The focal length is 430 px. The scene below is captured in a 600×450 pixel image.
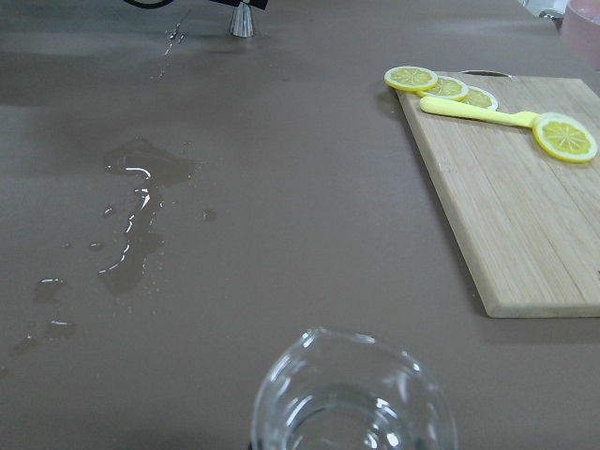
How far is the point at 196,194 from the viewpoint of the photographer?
360 millimetres

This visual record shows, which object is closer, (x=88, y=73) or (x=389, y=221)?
(x=389, y=221)

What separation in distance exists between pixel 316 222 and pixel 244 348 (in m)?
0.122

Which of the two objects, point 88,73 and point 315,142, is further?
point 88,73

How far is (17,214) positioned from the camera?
0.327 metres

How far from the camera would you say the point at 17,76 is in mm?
464

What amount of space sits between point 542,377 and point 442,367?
63 millimetres

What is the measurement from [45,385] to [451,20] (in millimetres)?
723

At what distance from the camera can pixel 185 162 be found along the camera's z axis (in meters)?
0.387

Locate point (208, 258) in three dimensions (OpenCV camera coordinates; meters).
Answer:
(-0.067, 0.025, 0.313)

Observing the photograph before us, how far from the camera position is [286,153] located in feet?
1.342

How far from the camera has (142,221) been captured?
33.3 cm

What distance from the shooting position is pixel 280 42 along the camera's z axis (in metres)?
0.579

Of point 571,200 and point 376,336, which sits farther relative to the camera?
point 571,200

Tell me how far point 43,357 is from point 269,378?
0.132m

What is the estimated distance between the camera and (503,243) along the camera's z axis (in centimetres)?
32.5

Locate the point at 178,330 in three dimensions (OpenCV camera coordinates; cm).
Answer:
(-7.7, 6.7, 27.1)

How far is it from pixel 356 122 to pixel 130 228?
25.3cm

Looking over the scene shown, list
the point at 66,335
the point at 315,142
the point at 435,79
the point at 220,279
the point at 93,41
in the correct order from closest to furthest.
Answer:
the point at 66,335
the point at 220,279
the point at 315,142
the point at 435,79
the point at 93,41

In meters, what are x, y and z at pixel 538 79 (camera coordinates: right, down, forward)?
(0.289, -0.176, 0.526)

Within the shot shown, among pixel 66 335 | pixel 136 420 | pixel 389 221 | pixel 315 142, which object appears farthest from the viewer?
pixel 315 142

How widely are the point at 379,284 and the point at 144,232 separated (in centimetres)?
17.8

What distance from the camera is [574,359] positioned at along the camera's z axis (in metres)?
0.281
